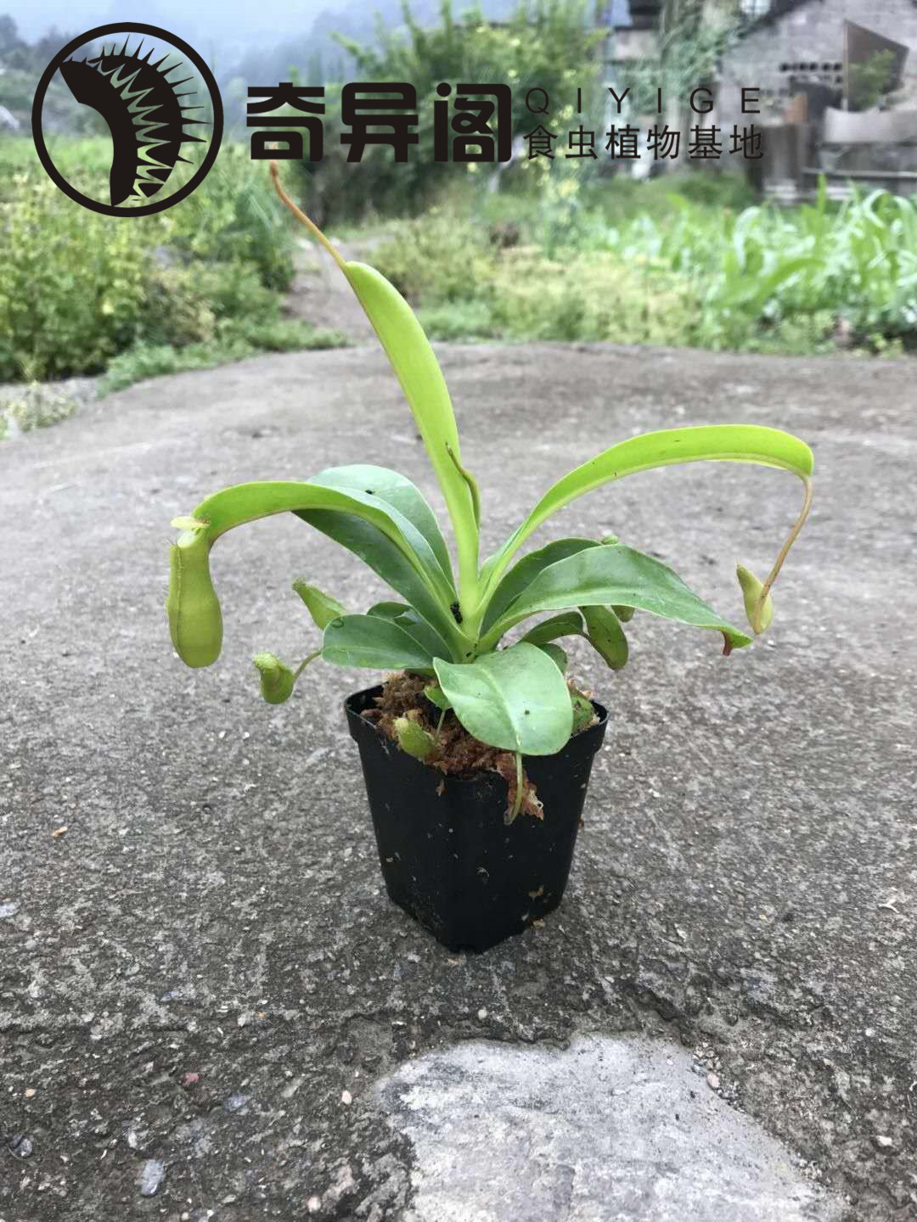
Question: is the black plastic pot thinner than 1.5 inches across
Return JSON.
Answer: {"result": false}

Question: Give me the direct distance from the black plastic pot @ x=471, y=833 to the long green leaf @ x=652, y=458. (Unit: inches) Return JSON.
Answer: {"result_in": 5.6}

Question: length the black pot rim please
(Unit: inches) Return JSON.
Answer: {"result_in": 3.6}

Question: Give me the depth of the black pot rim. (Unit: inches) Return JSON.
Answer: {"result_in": 17.7}

